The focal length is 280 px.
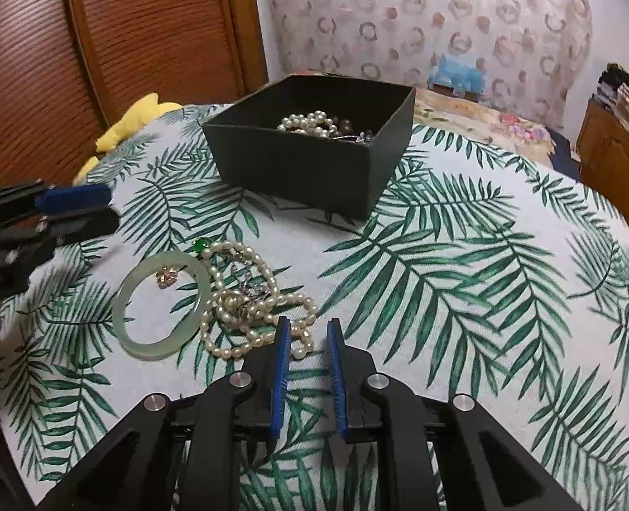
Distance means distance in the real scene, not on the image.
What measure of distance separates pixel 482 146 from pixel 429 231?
0.155 m

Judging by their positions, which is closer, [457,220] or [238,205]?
[457,220]

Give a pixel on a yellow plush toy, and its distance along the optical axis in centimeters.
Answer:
(129, 127), 54.2 centimeters

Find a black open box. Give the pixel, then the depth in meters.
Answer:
[310, 166], 0.162 meters

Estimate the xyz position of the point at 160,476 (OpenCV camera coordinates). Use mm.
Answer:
(-37, 54, 44)

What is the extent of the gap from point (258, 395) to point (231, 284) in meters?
0.093

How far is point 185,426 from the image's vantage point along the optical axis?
0.195 feet

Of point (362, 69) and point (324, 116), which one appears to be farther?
point (362, 69)

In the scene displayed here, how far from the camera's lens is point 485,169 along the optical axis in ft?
0.686

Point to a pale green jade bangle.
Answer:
[161, 304]

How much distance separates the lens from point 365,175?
14.8 cm

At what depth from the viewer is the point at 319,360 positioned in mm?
126

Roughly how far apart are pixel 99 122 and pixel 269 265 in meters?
0.992

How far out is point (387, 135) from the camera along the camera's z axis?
156mm

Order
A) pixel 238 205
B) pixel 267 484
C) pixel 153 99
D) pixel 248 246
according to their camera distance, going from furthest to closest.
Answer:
pixel 153 99
pixel 238 205
pixel 248 246
pixel 267 484

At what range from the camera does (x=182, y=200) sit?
0.709ft

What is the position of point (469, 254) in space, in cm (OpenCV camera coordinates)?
(9.7, -0.1, 15.5)

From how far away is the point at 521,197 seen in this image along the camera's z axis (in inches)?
7.26

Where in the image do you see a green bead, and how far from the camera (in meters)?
(202, 245), 0.176 meters

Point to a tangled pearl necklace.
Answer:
(256,306)

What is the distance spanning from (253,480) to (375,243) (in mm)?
145

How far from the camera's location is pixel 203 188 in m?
0.223
